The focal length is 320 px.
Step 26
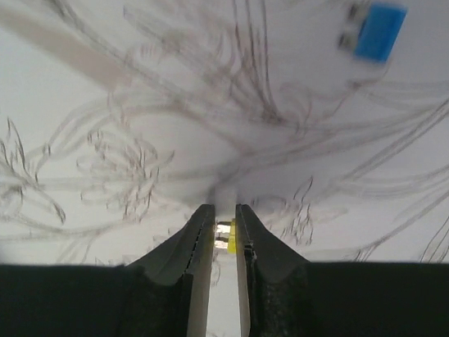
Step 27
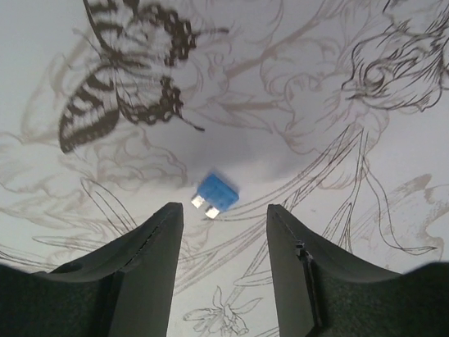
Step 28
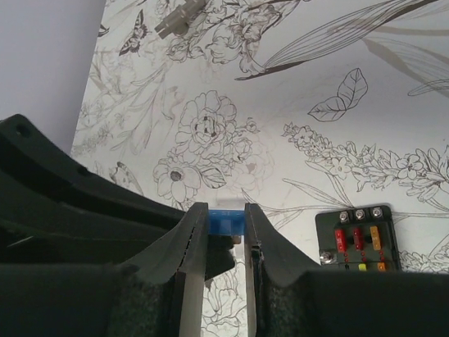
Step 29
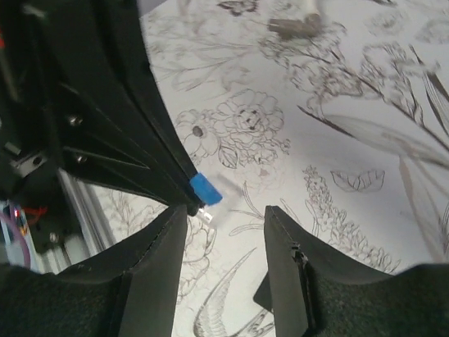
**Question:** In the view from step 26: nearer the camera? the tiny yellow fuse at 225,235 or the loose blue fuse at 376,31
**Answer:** The loose blue fuse

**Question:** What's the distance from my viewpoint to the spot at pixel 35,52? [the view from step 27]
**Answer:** 13.7 centimeters

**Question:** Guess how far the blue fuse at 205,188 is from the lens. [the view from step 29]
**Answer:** 17.7 centimeters

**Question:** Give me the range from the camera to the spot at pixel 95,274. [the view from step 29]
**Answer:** 6.6 centimeters

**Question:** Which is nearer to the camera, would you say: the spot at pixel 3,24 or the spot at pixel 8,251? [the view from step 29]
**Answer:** The spot at pixel 3,24

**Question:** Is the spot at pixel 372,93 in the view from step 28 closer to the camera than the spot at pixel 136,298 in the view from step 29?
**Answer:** No

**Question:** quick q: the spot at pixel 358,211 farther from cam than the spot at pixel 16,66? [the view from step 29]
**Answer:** Yes

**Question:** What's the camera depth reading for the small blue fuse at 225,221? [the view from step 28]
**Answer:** 14.2 centimeters

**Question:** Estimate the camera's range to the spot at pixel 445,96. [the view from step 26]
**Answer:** 12.9 centimeters

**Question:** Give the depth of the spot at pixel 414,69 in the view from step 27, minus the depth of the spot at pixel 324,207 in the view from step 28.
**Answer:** -16.6 centimeters

